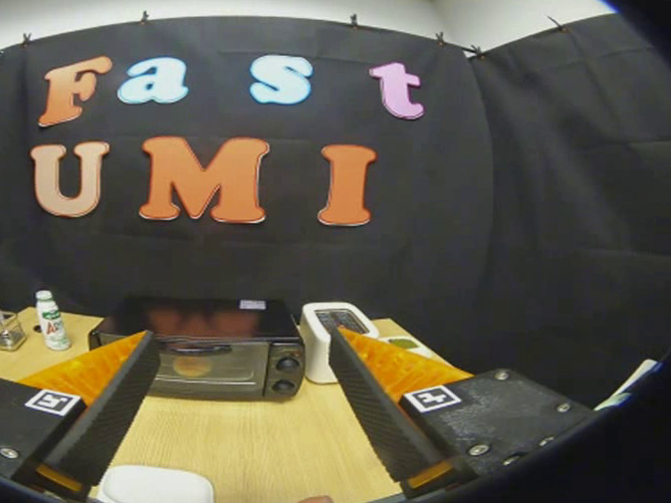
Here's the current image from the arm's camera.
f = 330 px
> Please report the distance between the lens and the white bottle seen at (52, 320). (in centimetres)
about 49.7 cm
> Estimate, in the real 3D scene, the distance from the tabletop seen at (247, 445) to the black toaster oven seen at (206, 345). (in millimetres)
about 210 mm
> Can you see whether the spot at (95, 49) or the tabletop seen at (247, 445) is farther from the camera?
the spot at (95, 49)
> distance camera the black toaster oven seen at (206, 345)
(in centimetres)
about 45.4 cm
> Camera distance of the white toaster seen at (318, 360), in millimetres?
about 612 mm
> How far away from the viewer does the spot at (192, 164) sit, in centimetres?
about 83.5 cm
